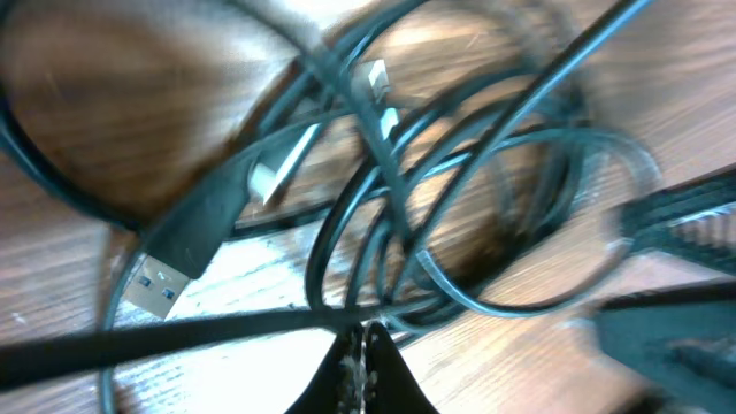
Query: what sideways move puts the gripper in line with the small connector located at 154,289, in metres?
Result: 0.059 m to the left.
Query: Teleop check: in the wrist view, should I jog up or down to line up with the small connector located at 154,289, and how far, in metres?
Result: 0.007 m up.
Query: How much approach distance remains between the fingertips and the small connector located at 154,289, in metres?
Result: 0.012 m.
